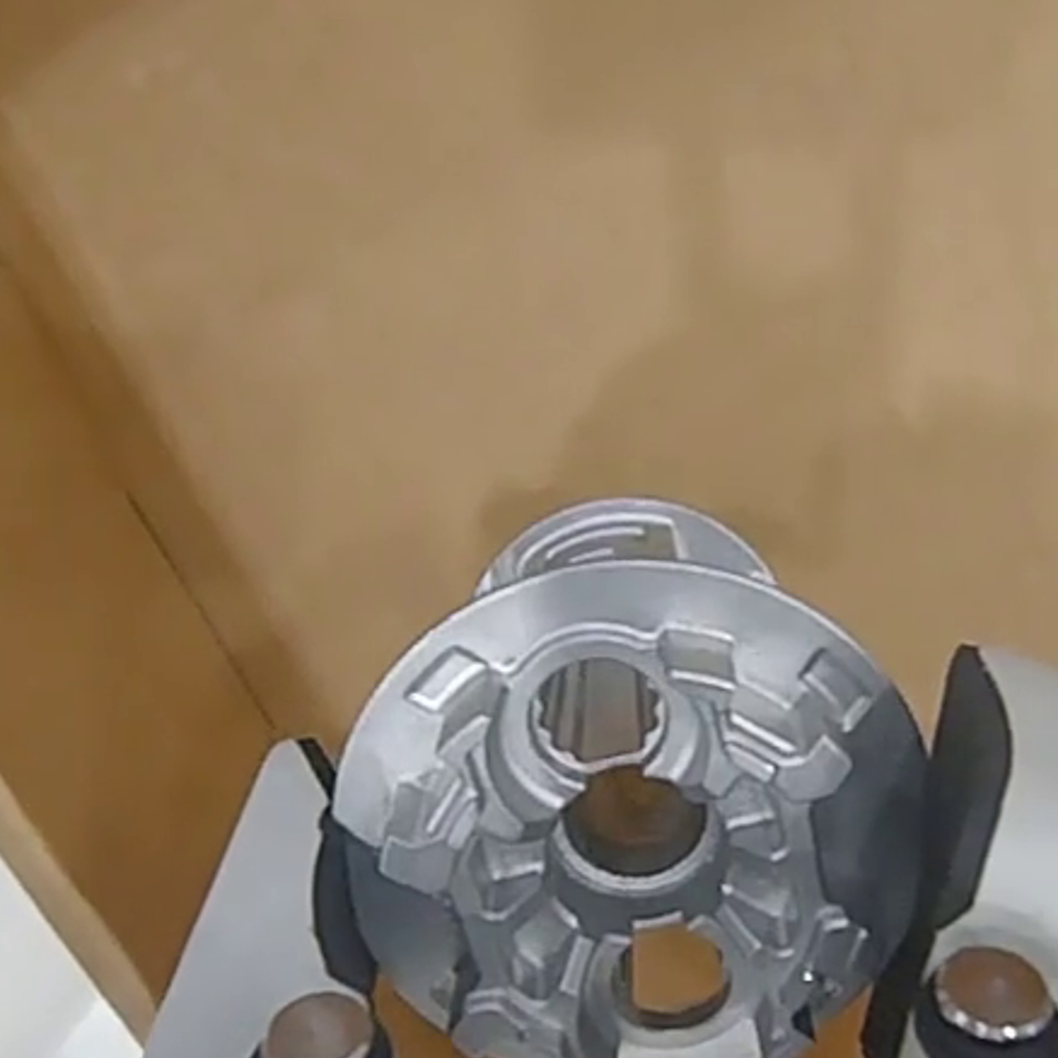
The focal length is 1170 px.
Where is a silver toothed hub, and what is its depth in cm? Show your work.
Location: (631, 810)
Opposite edges: (427, 636), (840, 1008)
Span in pixels = sqrt((840 - 427)**2 + (1008 - 636)**2) = 556 px
Actual span ~ 5.3 cm
Distance = focal length * actual span / span in pixels = 1170 * 5.3 / 556 = 11.2 cm
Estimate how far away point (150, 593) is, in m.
0.184
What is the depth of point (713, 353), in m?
0.174
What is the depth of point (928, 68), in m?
0.158
